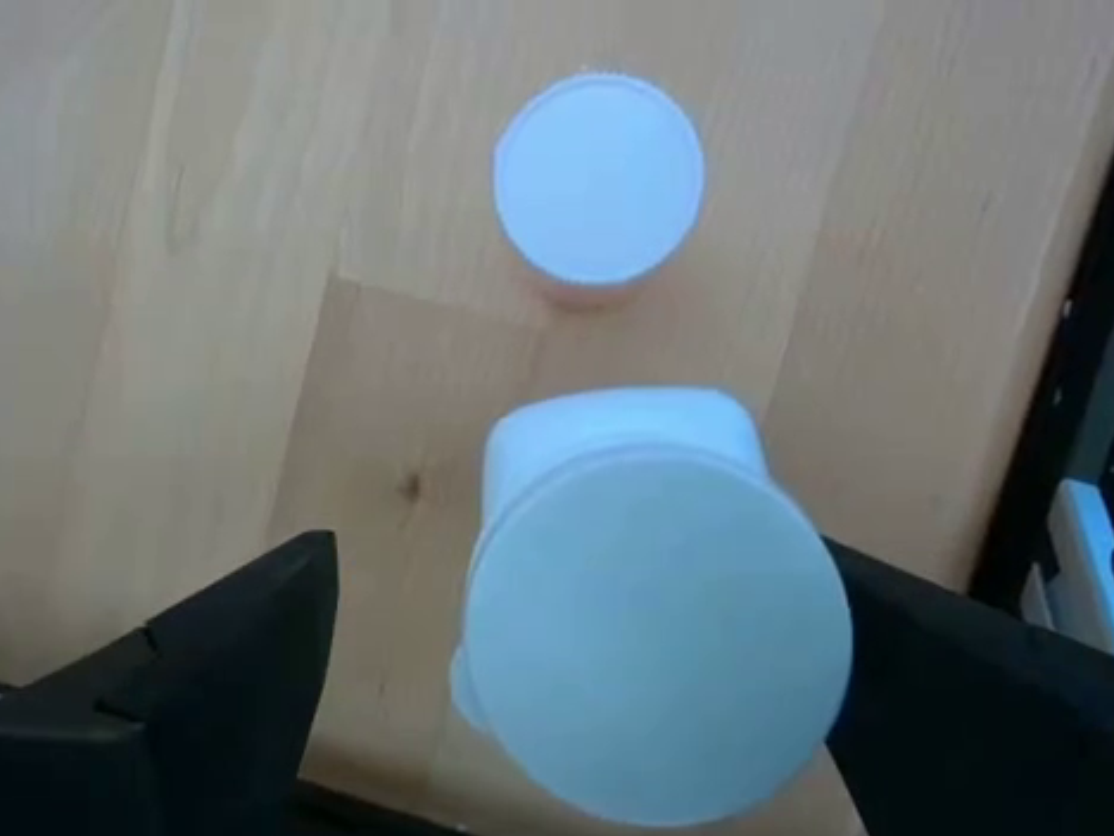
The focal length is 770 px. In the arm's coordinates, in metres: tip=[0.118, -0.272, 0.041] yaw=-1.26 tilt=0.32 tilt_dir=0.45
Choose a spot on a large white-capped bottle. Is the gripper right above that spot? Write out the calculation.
Large white-capped bottle: pixel (647, 630)
Spot straight below the gripper: (547, 569)
Error right in the picture ≈ 0.008 m
Error up in the picture ≈ 0.001 m
Picture right, in the arm's axes = (cos(yaw), sin(yaw)) = (cos(-1.26), sin(-1.26)) = (0.306, -0.952)
Picture up, in the arm's axes = (-sin(yaw), cos(yaw)) = (0.952, 0.306)
Move = error right × picture right + error up × picture up = 0.008 × (0.306, -0.952) + 0.001 × (0.952, 0.306) = (0.003, -0.007) m
Target = tip + move = (0.118, -0.272) + (0.003, -0.007) = (0.121, -0.279) m
Distance to move = √(0.003² + (-0.007)²) = 0.008 m
Lined up (within 0.02 m)? 0.008 < 0.02, so yes
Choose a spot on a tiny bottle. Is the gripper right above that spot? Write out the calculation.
Tiny bottle: pixel (597, 176)
Spot straight below the gripper: (547, 569)
Error right in the picture ≈ 0.005 m
Error up in the picture ≈ 0.051 m
Picture right, in the arm's axes = (cos(yaw), sin(yaw)) = (cos(-1.26), sin(-1.26)) = (0.306, -0.952)
Picture up, in the arm's axes = (-sin(yaw), cos(yaw)) = (0.952, 0.306)
Move = error right × picture right + error up × picture up = 0.005 × (0.306, -0.952) + 0.051 × (0.952, 0.306) = (0.050, 0.011) m
Target = tip + move = (0.118, -0.272) + (0.050, 0.011) = (0.168, -0.261) m
Distance to move = √(0.050² + 0.011²) = 0.051 m
Lined up (within 0.02 m)? 0.051 ≥ 0.02, so no
